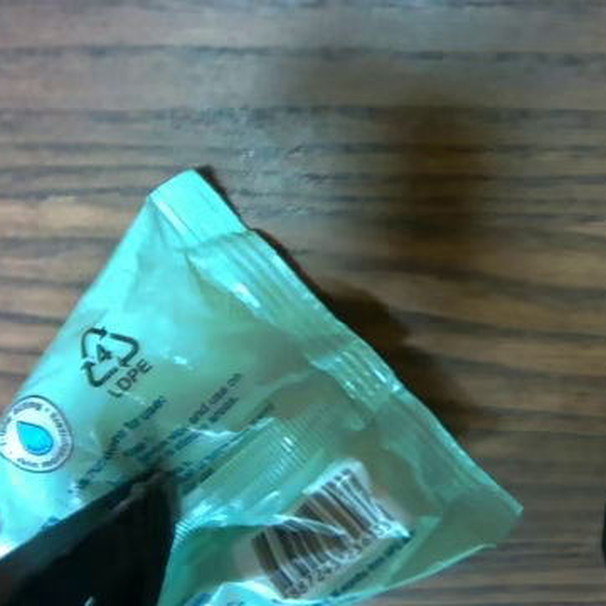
How far away is the shiny green tea packet at (204, 379) from the hand's fingertips? In metres, please. Leave out the unit.

0.037

